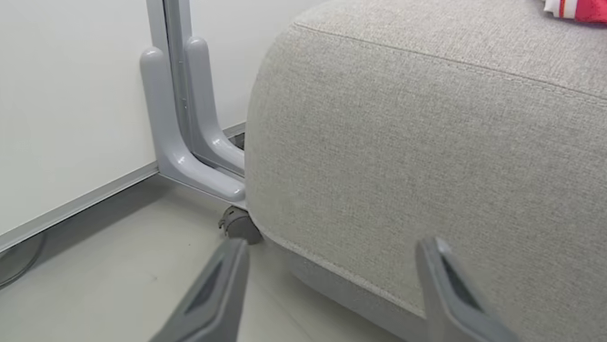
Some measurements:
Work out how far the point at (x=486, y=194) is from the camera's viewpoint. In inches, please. 12.1
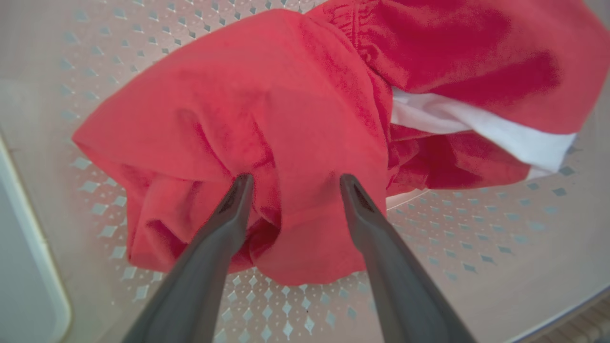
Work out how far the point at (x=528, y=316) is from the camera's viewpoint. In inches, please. 3.9
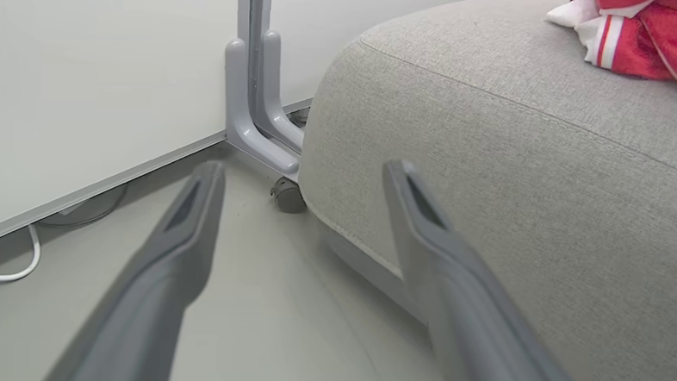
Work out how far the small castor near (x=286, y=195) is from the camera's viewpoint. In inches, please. 27.2
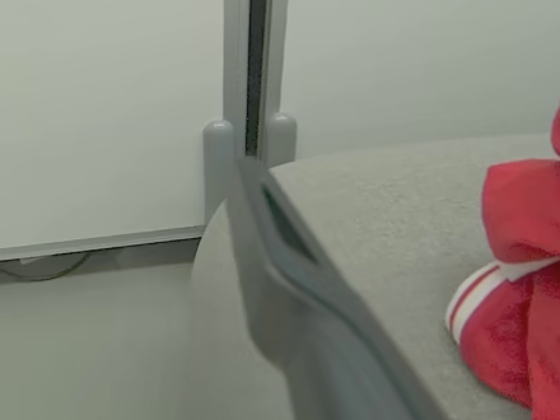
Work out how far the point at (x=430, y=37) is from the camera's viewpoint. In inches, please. 32.1
